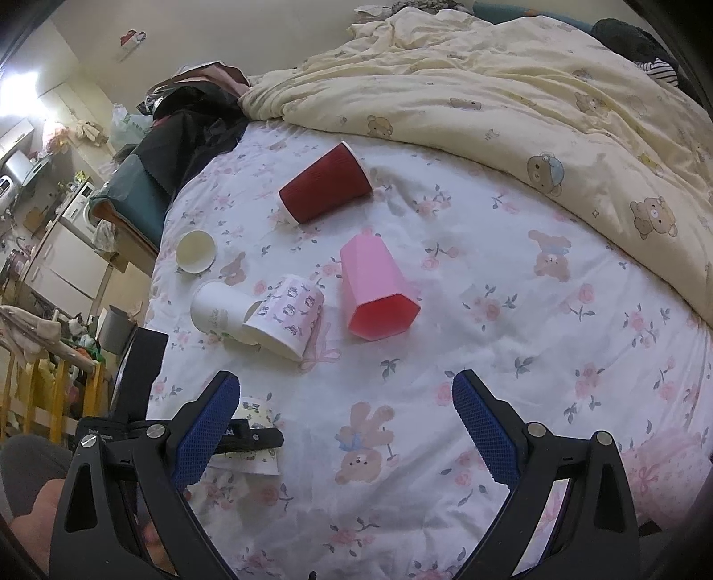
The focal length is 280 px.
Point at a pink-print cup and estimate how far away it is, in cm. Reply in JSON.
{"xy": [283, 323], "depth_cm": 25.4}
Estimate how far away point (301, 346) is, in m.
0.26
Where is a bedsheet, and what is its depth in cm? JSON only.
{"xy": [570, 331], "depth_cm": 19.1}
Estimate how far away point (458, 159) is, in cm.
34.3
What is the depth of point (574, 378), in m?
0.17
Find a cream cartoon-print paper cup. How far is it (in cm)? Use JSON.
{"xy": [221, 308], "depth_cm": 28.5}
